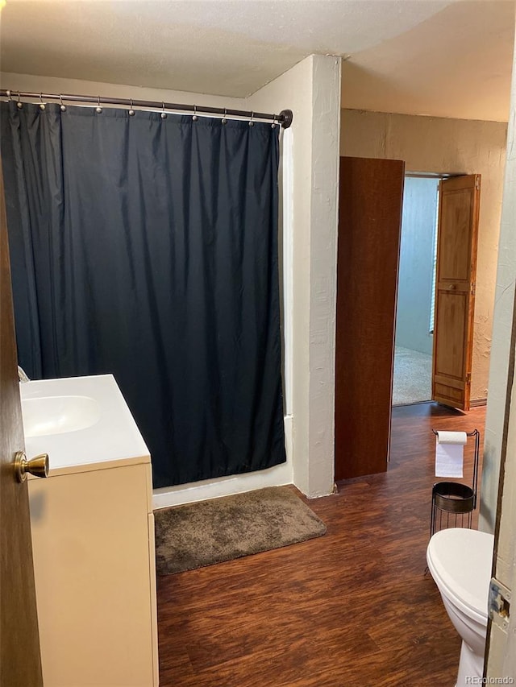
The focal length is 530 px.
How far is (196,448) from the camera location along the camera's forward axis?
115 inches

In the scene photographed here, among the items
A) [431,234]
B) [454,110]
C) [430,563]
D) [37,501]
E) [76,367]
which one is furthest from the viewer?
[431,234]

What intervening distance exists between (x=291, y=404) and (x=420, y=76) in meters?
2.04

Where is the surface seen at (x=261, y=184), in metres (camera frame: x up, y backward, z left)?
(0.87, -2.87, -0.02)

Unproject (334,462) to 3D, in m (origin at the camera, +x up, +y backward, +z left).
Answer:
(-0.72, -3.20, -0.47)

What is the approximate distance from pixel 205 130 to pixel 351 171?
834 millimetres

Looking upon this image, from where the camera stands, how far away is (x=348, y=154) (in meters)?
3.83

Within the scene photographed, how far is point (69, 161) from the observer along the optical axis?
2477 mm

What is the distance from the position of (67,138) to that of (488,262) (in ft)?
11.6

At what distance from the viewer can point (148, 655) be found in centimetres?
157

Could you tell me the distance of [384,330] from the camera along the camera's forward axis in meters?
3.20

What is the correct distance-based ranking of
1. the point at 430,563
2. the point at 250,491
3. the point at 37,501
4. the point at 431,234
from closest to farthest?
the point at 37,501 < the point at 430,563 < the point at 250,491 < the point at 431,234

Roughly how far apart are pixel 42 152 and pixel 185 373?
1.27 metres

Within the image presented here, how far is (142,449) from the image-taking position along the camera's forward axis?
148 cm

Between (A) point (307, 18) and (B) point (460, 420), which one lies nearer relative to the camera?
(A) point (307, 18)

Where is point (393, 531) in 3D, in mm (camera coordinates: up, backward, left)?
(-951, -2672, -683)

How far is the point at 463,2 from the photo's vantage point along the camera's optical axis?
6.77 feet

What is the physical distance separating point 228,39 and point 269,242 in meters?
1.00

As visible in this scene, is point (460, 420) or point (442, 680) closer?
point (442, 680)

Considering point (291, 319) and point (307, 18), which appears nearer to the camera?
point (307, 18)

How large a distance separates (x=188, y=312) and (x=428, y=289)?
4.65 m

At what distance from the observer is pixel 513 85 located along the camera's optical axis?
1056 mm

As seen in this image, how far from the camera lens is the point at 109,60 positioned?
2533 millimetres
